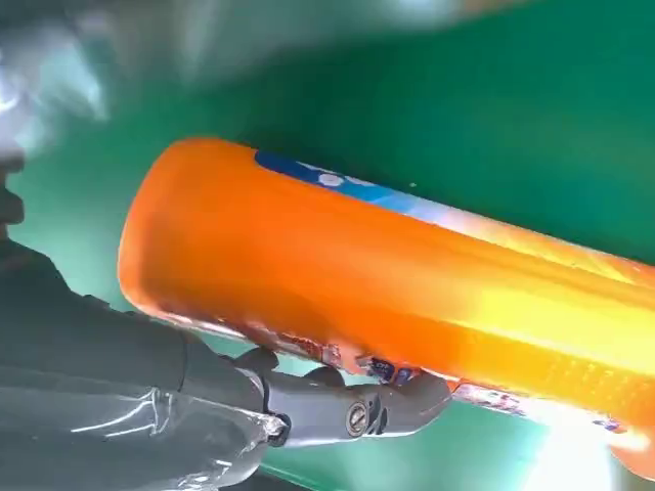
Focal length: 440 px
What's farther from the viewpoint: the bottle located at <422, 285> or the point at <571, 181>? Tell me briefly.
The point at <571, 181> is farther.
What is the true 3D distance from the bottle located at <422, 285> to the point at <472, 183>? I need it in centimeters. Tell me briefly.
6.3 cm
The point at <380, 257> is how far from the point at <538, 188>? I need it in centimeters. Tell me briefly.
Around 7.3 cm.
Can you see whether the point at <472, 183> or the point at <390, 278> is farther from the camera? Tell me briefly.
The point at <472, 183> is more distant.
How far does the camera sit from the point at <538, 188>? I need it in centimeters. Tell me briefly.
The point at <538, 188> sits about 15.2 cm away.
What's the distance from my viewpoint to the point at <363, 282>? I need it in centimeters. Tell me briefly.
About 11.5 cm.
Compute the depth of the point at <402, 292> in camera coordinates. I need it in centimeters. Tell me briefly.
Looks like 11.4 cm.
